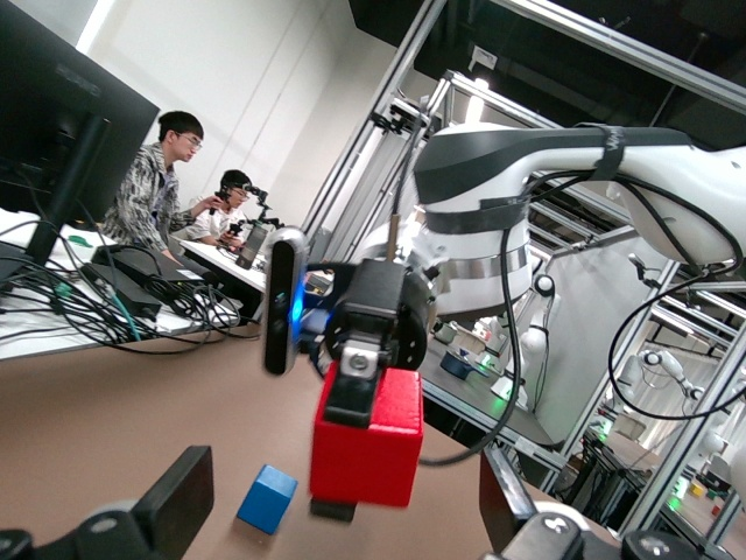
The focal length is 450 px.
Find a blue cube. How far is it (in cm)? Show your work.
Location: (268, 499)
Endpoints: (249, 490), (286, 508)
Size in the image = √((286 - 249)² + (508 - 490)²) = 41 px
Physical size ≈ 4.7 cm
Depth = focal length · physical size / size in the image = 450 · 4.7 / 41 = 51.6 cm
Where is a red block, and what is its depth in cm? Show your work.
Location: (370, 438)
Endpoints: (313, 436), (421, 448)
Size in the image = √((421 - 313)² + (448 - 436)²) = 109 px
Physical size ≈ 5.7 cm
Depth = focal length · physical size / size in the image = 450 · 5.7 / 109 = 23.5 cm
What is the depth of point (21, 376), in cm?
56.2
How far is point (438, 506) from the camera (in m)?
0.83
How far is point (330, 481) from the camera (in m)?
0.25
